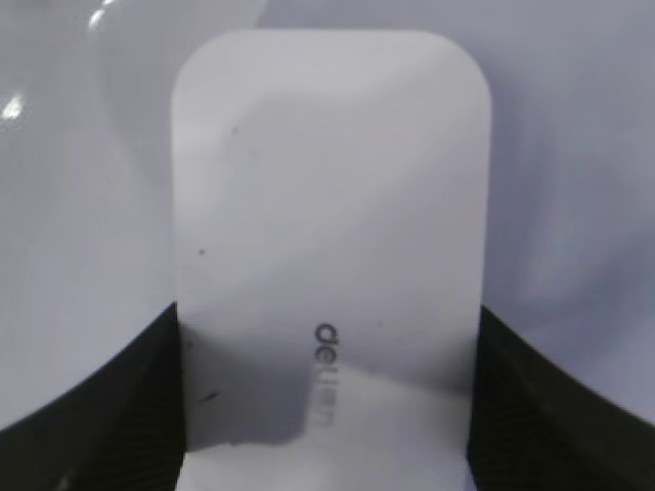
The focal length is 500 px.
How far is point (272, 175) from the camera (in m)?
0.098
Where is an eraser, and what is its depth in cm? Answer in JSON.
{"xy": [328, 205], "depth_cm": 9.8}
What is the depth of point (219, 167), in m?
0.098
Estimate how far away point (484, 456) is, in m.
0.097
